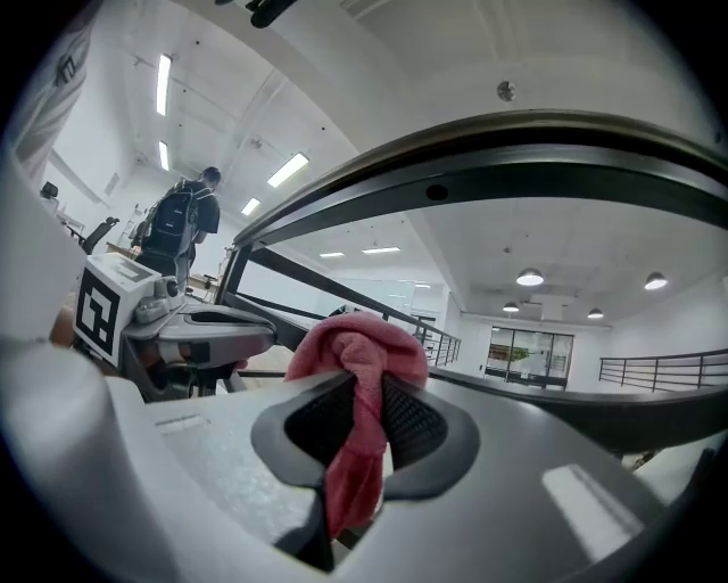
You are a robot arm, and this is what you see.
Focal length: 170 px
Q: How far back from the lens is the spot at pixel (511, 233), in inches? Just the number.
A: 97.5
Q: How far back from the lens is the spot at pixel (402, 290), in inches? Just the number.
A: 195.3
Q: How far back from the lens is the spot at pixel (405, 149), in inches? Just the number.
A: 5.7
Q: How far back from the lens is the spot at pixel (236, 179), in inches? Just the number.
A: 128.5
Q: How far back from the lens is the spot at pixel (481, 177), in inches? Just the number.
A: 4.6
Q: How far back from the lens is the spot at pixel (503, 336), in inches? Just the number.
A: 206.0
